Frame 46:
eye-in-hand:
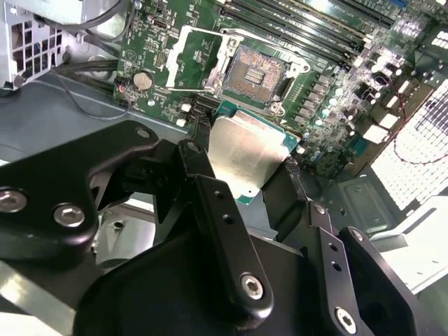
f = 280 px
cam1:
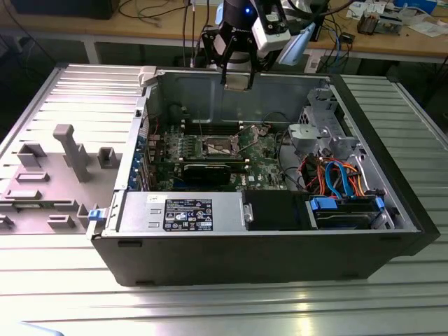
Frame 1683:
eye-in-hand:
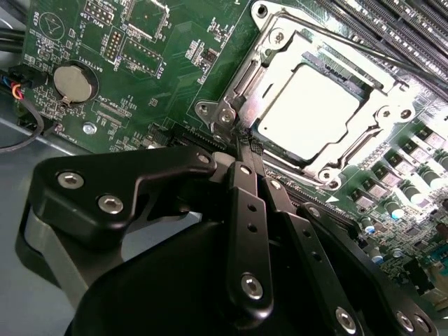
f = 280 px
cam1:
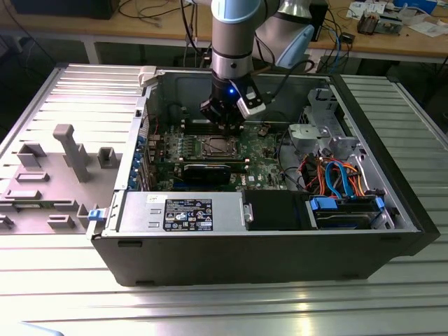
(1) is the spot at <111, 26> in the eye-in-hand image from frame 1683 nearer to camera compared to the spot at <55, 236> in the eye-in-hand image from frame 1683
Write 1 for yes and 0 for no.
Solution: 0
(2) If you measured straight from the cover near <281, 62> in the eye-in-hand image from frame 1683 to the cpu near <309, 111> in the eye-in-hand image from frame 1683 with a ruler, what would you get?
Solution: around 1.2 inches
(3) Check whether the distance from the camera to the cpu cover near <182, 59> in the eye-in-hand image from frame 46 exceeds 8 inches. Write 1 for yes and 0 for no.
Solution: 1
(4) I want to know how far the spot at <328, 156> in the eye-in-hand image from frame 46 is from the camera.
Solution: around 14.2 inches
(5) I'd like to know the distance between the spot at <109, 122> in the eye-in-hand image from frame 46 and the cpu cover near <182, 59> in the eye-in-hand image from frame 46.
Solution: around 4.1 inches
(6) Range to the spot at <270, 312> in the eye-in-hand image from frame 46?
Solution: around 2.4 inches
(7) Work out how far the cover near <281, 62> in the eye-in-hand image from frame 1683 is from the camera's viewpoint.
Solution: around 5.2 inches
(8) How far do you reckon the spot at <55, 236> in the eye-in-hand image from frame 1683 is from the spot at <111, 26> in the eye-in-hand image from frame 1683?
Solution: around 4.3 inches
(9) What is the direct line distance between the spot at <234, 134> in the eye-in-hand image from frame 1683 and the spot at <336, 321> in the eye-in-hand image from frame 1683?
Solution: around 4.2 inches
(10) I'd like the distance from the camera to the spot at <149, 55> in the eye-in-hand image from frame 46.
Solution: around 11.6 inches
